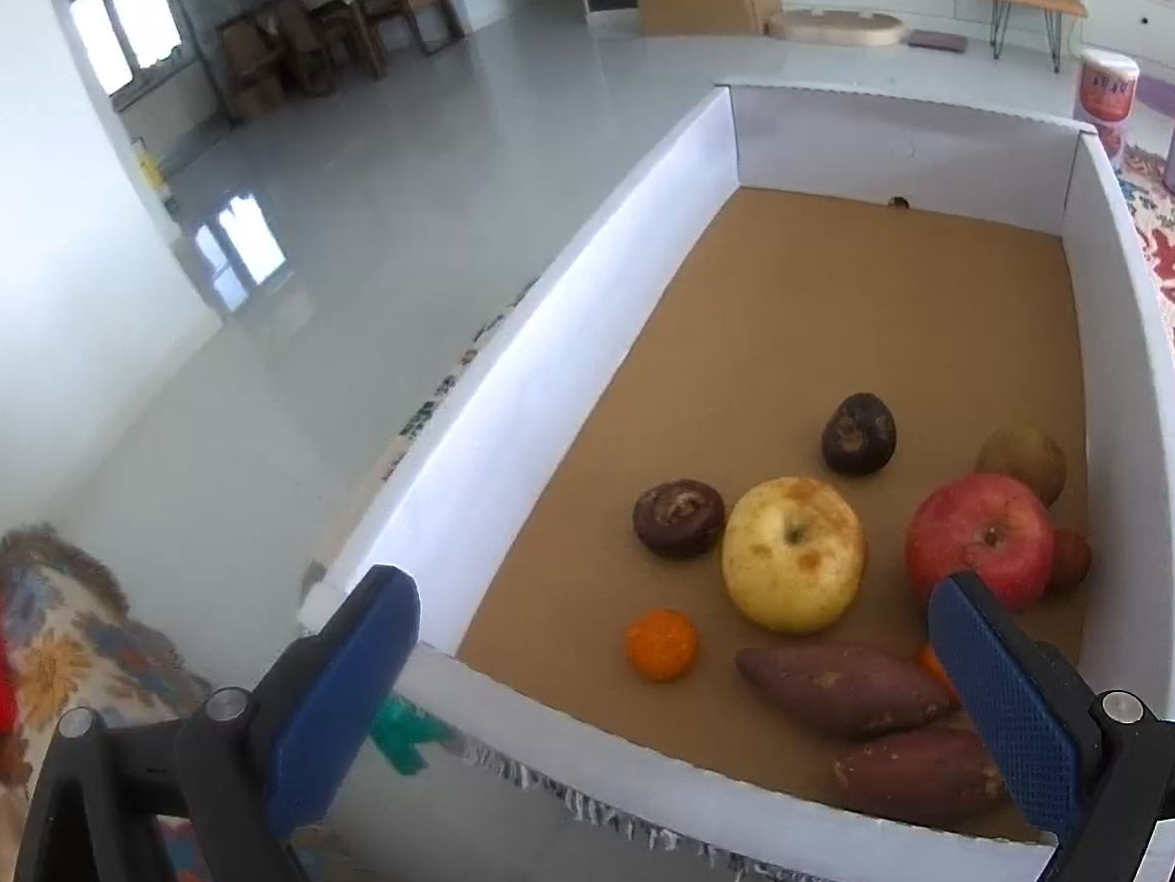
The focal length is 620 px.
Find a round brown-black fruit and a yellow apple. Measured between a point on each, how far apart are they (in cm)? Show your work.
Round brown-black fruit: at (680, 517), depth: about 29.2 cm
Yellow apple: at (791, 539), depth: about 24.7 cm
Offset across the image: about 4.5 cm
Depth offset = 29.2 - 24.7 = 4.5 cm
Distance = sqrt(offset across the image^2 + depth offset^2) = sqrt(4.5^2 + 4.5^2) = 6.4 cm
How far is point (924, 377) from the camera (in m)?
0.35
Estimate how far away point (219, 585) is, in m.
1.00
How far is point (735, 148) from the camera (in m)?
0.50
